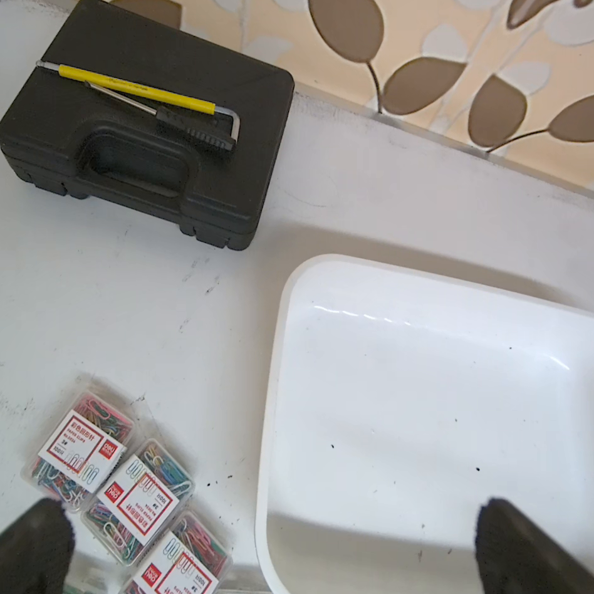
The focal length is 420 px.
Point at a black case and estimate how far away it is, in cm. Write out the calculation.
Position in the image: (143, 125)
Edges: (26, 79), (275, 161)
Size in the image = √((275 − 26)² + (161 − 79)²) = 262 px
True size ≈ 22.9 cm
Depth = focal length × true size / size in the image = 420 × 22.9 / 262 = 36.7 cm
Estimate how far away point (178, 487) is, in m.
0.320
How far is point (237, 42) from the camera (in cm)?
52.7
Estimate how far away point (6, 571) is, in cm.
7.4
